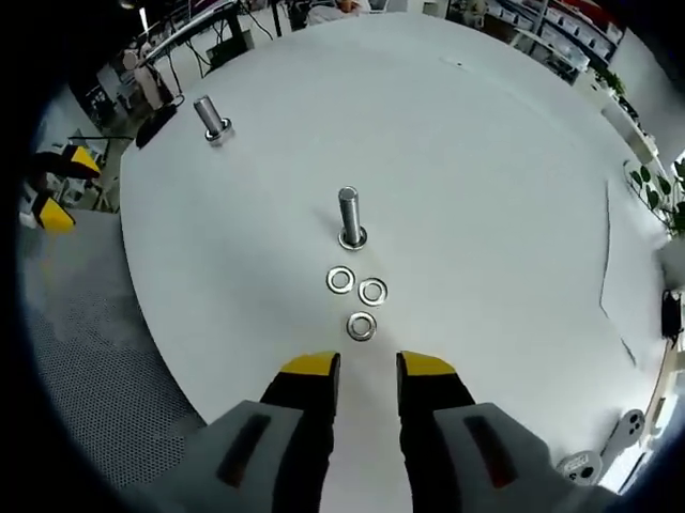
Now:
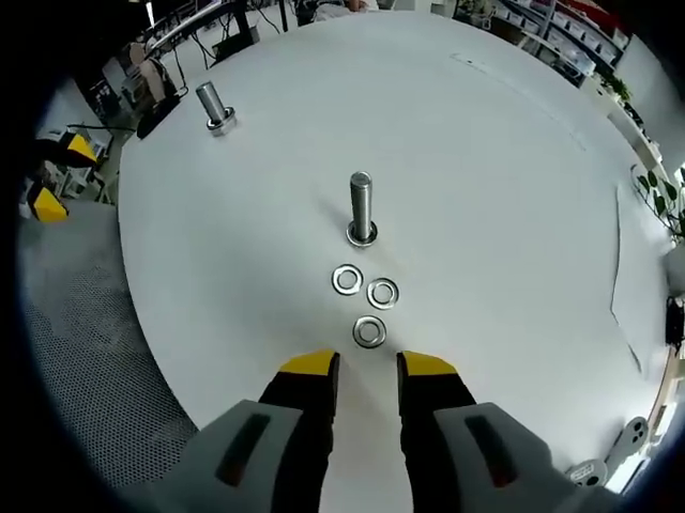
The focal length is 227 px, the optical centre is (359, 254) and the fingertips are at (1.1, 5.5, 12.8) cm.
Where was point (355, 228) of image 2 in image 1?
[346, 234]
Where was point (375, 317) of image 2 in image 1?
[366, 313]
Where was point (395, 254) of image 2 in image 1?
[383, 256]
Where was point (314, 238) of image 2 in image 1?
[309, 244]
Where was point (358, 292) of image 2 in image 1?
[350, 290]
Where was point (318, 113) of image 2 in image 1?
[310, 123]
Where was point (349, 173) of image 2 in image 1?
[338, 188]
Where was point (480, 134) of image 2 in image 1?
[467, 137]
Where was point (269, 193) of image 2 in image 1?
[266, 203]
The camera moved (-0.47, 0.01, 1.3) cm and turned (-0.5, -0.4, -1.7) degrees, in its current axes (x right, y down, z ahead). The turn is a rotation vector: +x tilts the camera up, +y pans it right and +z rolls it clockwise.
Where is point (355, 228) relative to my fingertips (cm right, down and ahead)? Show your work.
Match in image 1: (346, 234)
Lens distortion: small
With the camera's turn undone = (346, 234) rotated by (0.5, 0.4, 1.7) degrees = (348, 232)
Parallax in x = 348 - 355 = -7 px, too small to triangulate
Depth by eye: about 13.3 cm
Right of the camera = (x - centre x) * depth / focal length = (355 - 359) * 13.3 / 227 = -0.2 cm
Down from the camera = (y - centre y) * depth / focal length = (228 - 254) * 13.3 / 227 = -1.5 cm
From the fingertips = (right, down, depth) - fingertips = (-0.2, -1.5, 13.3) - (1.1, 5.5, 12.8) = (-1.3, -7.0, 0.5) cm
Is that point where the fingertips would close? no
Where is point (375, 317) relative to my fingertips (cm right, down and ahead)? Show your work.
Match in image 1: (366, 313)
Lens distortion: small
With the camera's turn undone = (366, 313) rotated by (0.5, 0.4, 1.7) degrees = (366, 311)
Parallax in x = 366 - 375 = -9 px, too small to triangulate
Depth by eye: about 13.2 cm
Right of the camera: about 1.0 cm
Down from the camera: about 3.8 cm
From the fingertips = (right, down, depth) - fingertips = (1.0, 3.8, 13.2) - (1.1, 5.5, 12.8) = (-0.1, -1.7, 0.4) cm
Is that point where the fingertips would close? maybe
